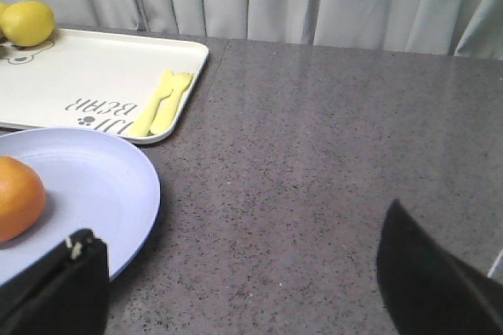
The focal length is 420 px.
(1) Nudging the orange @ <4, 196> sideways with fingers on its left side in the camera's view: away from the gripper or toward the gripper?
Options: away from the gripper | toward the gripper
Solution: toward the gripper
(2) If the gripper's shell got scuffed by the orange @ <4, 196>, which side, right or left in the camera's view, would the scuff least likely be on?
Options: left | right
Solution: right
